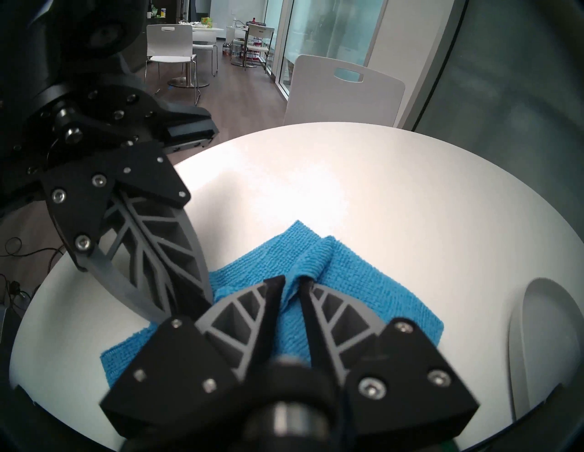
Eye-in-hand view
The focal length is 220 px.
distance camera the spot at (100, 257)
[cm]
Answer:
7.0cm from the camera.
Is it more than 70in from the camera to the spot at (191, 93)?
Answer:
yep
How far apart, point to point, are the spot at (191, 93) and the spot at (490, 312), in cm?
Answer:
approx 325.4cm
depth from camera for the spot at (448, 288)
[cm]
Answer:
It's about 15.0cm away.
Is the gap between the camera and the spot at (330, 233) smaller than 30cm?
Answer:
yep
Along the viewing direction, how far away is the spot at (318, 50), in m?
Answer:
It's roughly 2.090m from the lens.
